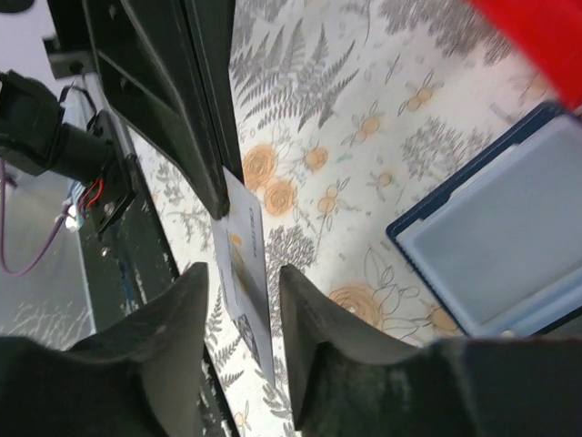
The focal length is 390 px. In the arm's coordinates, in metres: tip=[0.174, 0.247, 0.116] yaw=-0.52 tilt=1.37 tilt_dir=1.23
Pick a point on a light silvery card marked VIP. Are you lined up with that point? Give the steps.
Light silvery card marked VIP: pixel (237, 229)
Going straight down, the gripper lands at: (243, 271)
Error right in the picture ≈ 0.010 m
Error up in the picture ≈ 0.009 m
Picture right, in the arm's axes = (cos(yaw), sin(yaw)) = (cos(-0.52), sin(-0.52)) = (0.868, -0.497)
Picture up, in the arm's axes = (-sin(yaw), cos(yaw)) = (0.497, 0.868)
Move = error right · picture right + error up · picture up = 0.010 · (0.868, -0.497) + 0.009 · (0.497, 0.868) = (0.013, 0.003) m
New position = tip + move = (0.174, 0.247) + (0.013, 0.003) = (0.187, 0.250) m
Distance to move = √(0.013² + 0.003²) = 0.013 m
Lined up (within 0.02 m)? 0.013 < 0.02, so yes
